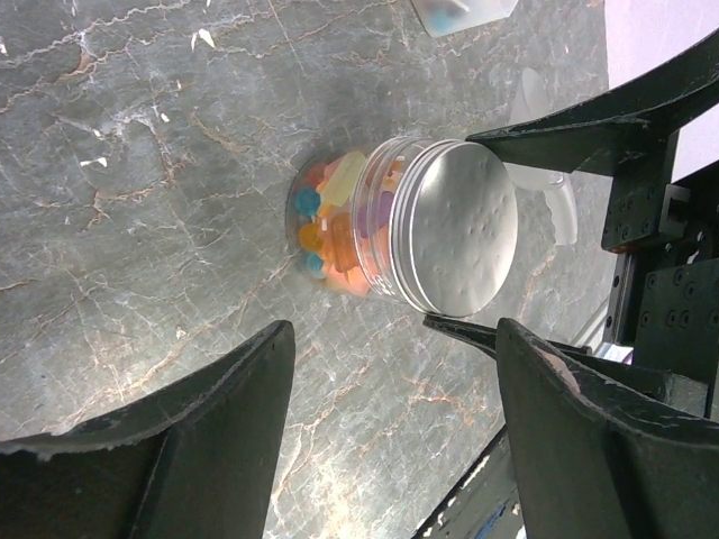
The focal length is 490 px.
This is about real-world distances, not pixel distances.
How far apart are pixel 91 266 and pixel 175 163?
53 millimetres

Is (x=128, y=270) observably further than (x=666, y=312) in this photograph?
Yes

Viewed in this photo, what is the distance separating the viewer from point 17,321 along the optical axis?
172 mm

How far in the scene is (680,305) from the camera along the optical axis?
15.6cm

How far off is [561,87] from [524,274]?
8.42 inches

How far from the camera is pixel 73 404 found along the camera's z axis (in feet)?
0.61

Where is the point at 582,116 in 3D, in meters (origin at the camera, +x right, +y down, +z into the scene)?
(0.093, -0.064, 0.194)

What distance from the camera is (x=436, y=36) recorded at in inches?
12.96

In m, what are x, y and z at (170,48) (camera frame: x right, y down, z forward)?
(-0.077, -0.090, 0.205)

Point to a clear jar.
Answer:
(409, 241)

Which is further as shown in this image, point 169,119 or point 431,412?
point 431,412

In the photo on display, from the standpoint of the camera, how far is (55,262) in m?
0.18

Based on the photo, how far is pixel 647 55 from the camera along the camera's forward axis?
1.990ft

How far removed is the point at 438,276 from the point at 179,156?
4.77 inches

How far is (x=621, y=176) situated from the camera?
8.87 inches

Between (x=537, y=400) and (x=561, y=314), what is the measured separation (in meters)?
0.47

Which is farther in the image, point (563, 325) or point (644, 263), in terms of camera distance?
point (563, 325)

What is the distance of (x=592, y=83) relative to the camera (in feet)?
1.88
